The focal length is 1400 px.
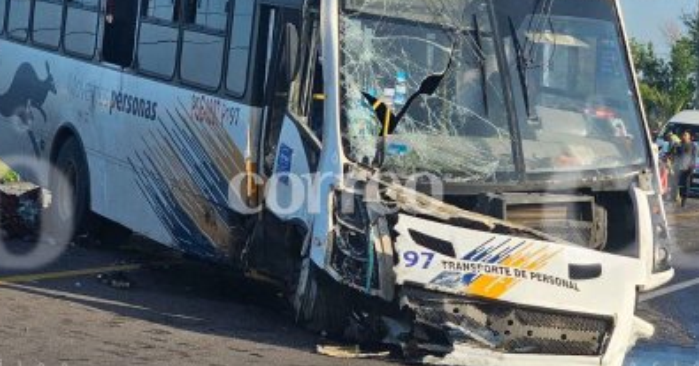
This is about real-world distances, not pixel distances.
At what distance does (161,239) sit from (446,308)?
4009mm

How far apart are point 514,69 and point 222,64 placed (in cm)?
270

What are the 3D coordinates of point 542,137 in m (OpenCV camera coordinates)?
(1.50, -0.36, 10.89)

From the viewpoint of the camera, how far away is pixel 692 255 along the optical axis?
19.6 meters

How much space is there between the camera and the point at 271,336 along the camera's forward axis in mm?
10832

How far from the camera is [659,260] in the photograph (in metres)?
11.0

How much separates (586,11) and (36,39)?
6.75 metres

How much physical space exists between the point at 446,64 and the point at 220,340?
2723 mm

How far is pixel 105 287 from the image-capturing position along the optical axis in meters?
12.4

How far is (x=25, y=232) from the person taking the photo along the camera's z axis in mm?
14972

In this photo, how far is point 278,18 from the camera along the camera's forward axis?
11.3 meters

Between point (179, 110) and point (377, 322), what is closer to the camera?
point (377, 322)

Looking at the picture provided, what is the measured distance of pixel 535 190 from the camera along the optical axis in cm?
1063

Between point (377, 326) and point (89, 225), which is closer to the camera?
point (377, 326)

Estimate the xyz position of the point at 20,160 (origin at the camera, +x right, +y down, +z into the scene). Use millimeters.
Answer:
(-3757, -263, 15898)

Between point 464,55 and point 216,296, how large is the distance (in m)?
3.48

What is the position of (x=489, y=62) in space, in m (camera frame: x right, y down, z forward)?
(1.08, -0.93, 10.82)

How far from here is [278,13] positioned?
11.4m

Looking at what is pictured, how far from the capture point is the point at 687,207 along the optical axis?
29.9 m

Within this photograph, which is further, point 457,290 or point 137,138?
point 137,138

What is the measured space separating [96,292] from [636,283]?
471cm
